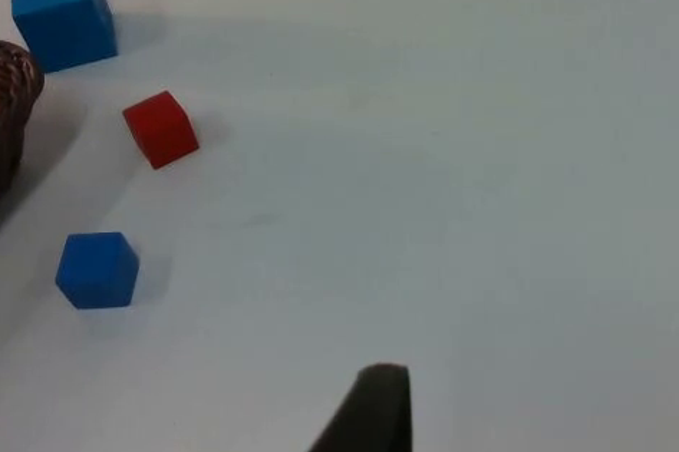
(1) Depth estimate for the large blue cube at [63, 13], please. I need it in centimeters.
Solution: 55.4 cm
(2) What's the red cube at [161, 128]'s width? I need it in centimeters.
Solution: 3.1 cm
(3) How far apart, point to point, are the small blue cube at [98, 270] and the large blue cube at [63, 13]? I need it in centimeters.
Solution: 19.8 cm
